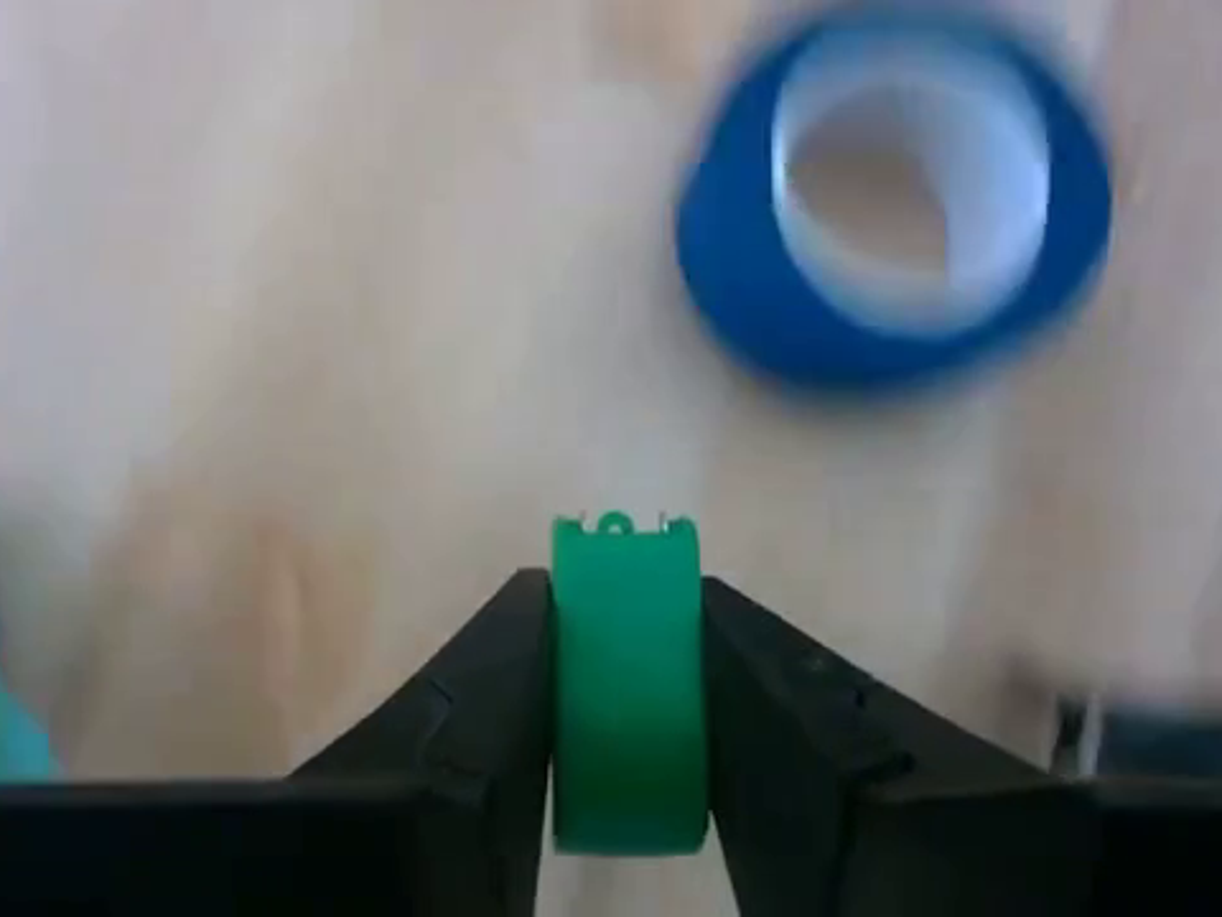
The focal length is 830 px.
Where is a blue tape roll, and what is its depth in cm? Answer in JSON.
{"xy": [782, 314], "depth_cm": 11.8}
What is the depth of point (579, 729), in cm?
8.7
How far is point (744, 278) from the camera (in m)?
0.121
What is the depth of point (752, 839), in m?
0.078
